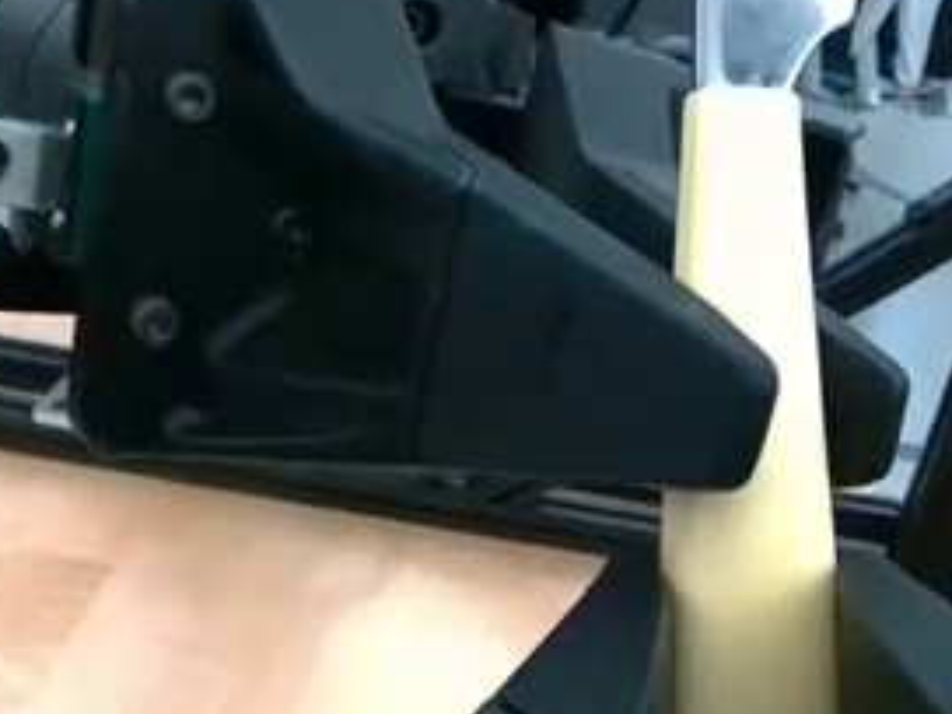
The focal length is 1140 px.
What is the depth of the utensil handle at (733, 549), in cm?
10.0
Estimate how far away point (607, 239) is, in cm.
11.4
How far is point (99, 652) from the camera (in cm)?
44.9
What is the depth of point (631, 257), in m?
0.113
